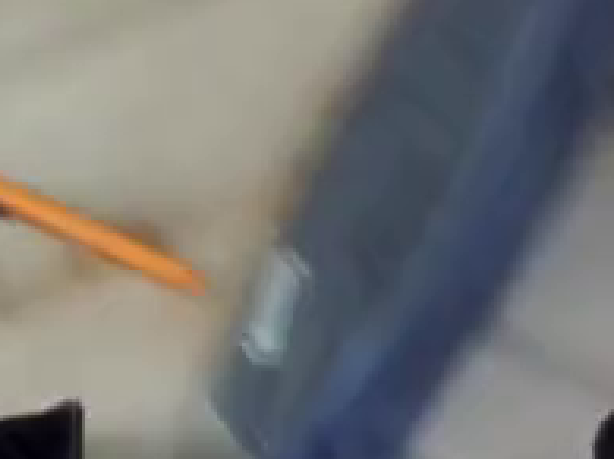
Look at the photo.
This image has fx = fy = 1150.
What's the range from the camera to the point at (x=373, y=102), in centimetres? Estimated at 43.6 centimetres.
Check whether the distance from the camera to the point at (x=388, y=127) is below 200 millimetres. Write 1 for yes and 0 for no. 0
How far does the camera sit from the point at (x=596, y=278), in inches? 18.9 inches.
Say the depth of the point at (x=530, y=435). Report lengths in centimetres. 45.9 centimetres, roughly.
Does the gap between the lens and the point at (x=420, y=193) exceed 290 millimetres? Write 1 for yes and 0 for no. 1
